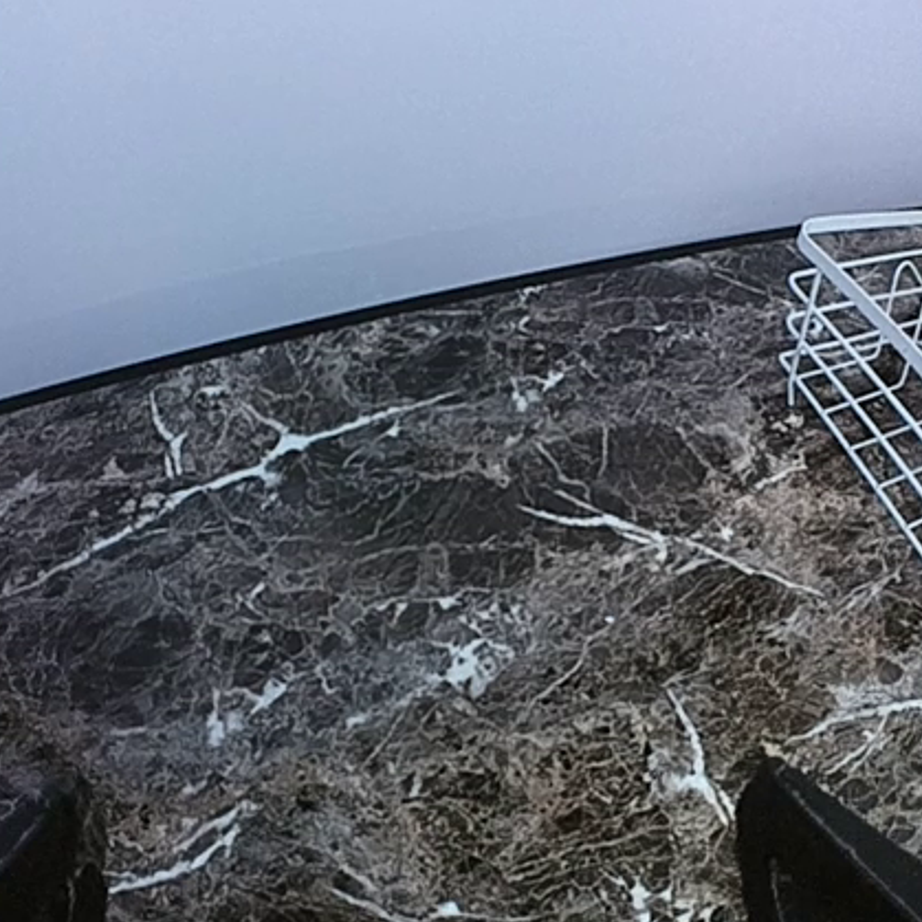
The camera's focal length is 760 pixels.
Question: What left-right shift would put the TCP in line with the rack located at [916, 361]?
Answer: right by 24.4 cm

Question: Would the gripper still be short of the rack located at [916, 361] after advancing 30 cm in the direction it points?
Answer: no

